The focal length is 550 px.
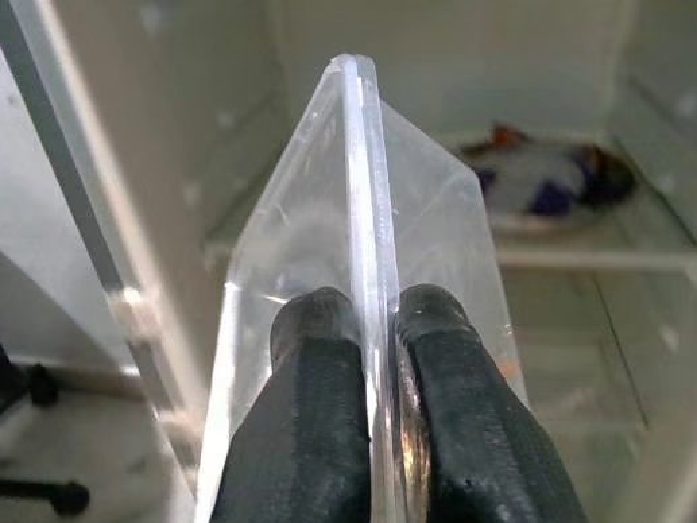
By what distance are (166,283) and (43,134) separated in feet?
0.43

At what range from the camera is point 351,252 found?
0.10 m

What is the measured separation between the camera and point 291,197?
0.552 feet

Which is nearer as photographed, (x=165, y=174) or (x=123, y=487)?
(x=165, y=174)

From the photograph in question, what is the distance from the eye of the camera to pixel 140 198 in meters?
0.36

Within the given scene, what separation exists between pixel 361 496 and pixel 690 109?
18.03 inches

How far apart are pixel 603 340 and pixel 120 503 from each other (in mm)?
822

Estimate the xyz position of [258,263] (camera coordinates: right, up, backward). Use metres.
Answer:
(-0.032, -0.001, -0.190)

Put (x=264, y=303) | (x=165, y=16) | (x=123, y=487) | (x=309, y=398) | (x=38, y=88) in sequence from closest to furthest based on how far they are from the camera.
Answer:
(x=309, y=398) < (x=264, y=303) < (x=38, y=88) < (x=165, y=16) < (x=123, y=487)

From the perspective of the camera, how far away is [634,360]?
1.644 feet

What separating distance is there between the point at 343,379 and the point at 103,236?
1.062 feet

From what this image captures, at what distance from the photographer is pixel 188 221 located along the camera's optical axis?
1.382 ft

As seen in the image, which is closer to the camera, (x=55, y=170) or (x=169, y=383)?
(x=55, y=170)

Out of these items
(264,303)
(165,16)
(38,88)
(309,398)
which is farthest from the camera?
(165,16)

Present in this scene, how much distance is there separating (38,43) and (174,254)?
0.547 ft

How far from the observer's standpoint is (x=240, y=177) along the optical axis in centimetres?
50.6

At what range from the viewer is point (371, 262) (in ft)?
0.32

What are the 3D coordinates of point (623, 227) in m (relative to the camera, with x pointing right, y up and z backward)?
(0.198, 0.024, -0.397)

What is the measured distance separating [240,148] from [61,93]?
21.6 cm

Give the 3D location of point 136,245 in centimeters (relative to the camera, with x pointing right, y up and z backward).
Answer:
(-14.2, 1.0, -36.3)

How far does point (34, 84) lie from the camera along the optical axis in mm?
295

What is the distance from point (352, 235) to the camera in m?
0.10
